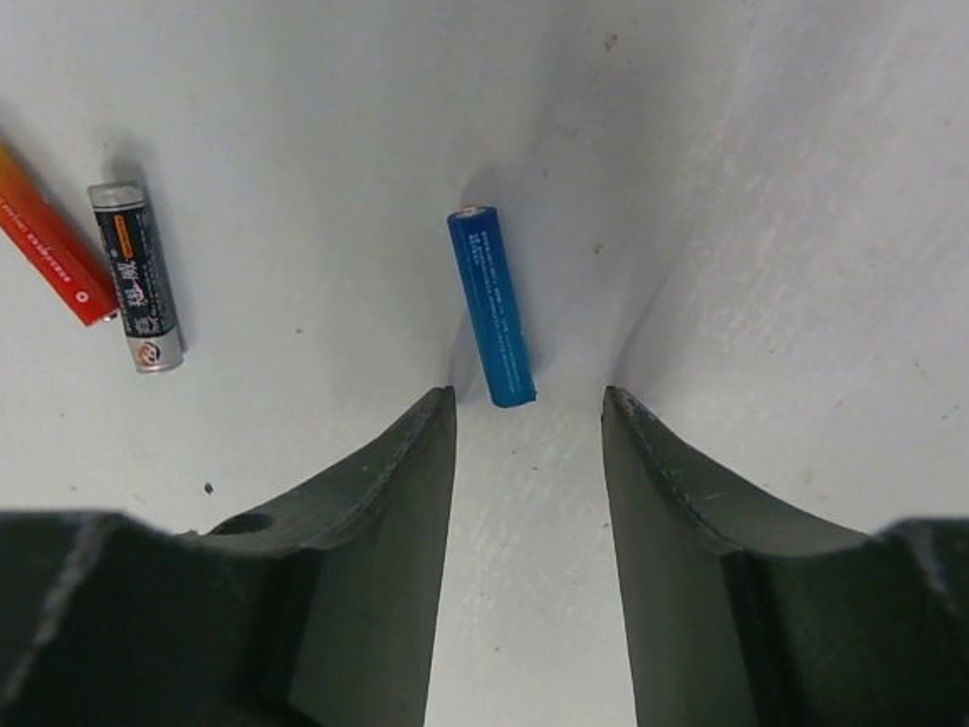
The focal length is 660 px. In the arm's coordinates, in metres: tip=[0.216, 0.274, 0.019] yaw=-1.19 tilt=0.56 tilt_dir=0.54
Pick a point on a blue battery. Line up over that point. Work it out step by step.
Blue battery: at (476, 224)
Going straight down, the gripper lands at: (527, 402)
Error right in the picture ~ -0.009 m
Error up in the picture ~ 0.041 m
Picture right, in the arm's axes = (cos(yaw), sin(yaw)) = (cos(-1.19), sin(-1.19)) = (0.372, -0.928)
Picture up, in the arm's axes = (-sin(yaw), cos(yaw)) = (0.928, 0.372)
Move = error right * picture right + error up * picture up = -0.009 * (0.372, -0.928) + 0.041 * (0.928, 0.372) = (0.035, 0.024) m
Target = tip + move = (0.216, 0.274) + (0.035, 0.024) = (0.251, 0.298) m
Distance to move = sqrt(0.035**2 + 0.024**2) = 0.042 m
Lined up to begin with (within 0.02 m)? 0.042 >= 0.02, so no
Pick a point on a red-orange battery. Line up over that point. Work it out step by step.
Red-orange battery: at (34, 227)
Going straight down, the gripper lands at: (527, 402)
Error right in the picture ~ -0.103 m
Error up in the picture ~ 0.040 m
Picture right, in the arm's axes = (cos(yaw), sin(yaw)) = (cos(-1.19), sin(-1.19)) = (0.372, -0.928)
Picture up, in the arm's axes = (-sin(yaw), cos(yaw)) = (0.928, 0.372)
Move = error right * picture right + error up * picture up = -0.103 * (0.372, -0.928) + 0.040 * (0.928, 0.372) = (-0.001, 0.110) m
Target = tip + move = (0.216, 0.274) + (-0.001, 0.110) = (0.215, 0.384) m
Distance to move = sqrt((-0.001)**2 + 0.110**2) = 0.110 m
Lined up to begin with (within 0.02 m)? 0.110 >= 0.02, so no
